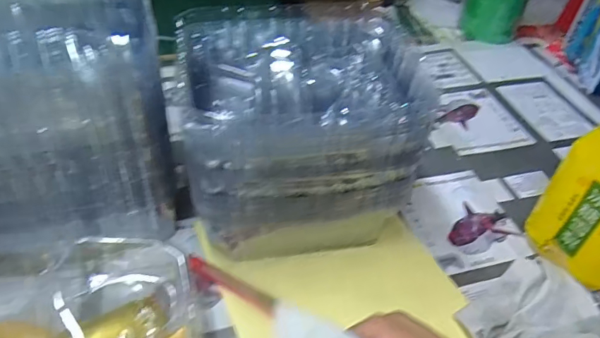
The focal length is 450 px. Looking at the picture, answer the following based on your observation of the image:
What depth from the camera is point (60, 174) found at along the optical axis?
0.344 m

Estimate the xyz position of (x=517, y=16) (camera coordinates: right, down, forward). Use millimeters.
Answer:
(386, -271, 791)

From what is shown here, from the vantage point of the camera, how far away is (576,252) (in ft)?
1.379

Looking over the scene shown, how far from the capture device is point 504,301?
421mm

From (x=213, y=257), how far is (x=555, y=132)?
506 mm

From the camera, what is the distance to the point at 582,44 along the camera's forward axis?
0.743 metres

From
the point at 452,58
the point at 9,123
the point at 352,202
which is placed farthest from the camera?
the point at 452,58

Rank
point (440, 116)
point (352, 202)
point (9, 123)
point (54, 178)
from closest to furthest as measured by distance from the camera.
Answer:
point (9, 123)
point (54, 178)
point (352, 202)
point (440, 116)

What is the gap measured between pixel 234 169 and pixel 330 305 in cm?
16.8

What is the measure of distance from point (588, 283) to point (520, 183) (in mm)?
145

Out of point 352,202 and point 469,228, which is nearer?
point 352,202

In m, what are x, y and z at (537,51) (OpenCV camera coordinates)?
(0.426, -0.211, 0.799)

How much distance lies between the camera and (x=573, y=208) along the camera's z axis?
0.409 metres

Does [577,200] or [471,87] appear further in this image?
[471,87]

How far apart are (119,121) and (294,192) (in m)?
0.144

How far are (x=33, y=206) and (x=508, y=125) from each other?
1.916 ft

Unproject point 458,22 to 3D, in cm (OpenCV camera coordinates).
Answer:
(30.7, -28.3, 86.2)

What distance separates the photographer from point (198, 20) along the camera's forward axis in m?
0.403

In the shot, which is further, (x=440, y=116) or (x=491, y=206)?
(x=440, y=116)

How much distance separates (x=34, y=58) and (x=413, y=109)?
290mm

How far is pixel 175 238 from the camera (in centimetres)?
44.3

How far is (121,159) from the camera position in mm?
354

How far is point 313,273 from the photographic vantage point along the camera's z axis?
440mm
